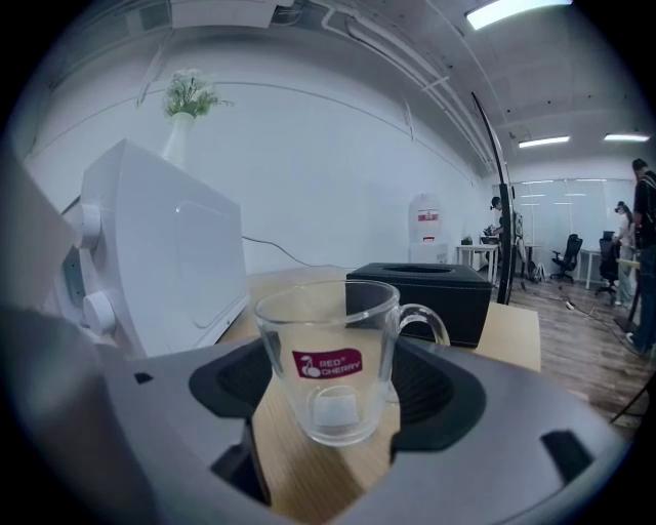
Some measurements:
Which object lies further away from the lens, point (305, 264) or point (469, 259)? Seen from the camera, of point (305, 264) and point (469, 259) the further one is point (469, 259).
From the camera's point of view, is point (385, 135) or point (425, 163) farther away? Of point (425, 163) and point (385, 135), the camera is farther from point (425, 163).
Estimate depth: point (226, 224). The estimated depth of point (226, 224) from the camera is 0.27 m.
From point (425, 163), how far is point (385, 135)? Taking depth into account, point (425, 163) and point (385, 135) are 0.75 m apart.
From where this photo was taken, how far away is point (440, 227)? Looking through the camera, point (440, 227) is about 1.34 m away.
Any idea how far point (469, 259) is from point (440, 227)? Going straight from point (469, 259) to point (440, 227) covers 1.81 m.
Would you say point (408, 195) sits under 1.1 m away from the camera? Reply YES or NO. NO
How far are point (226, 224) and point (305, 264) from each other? Straight-line distance, point (226, 224) to point (305, 264): 0.75 m.
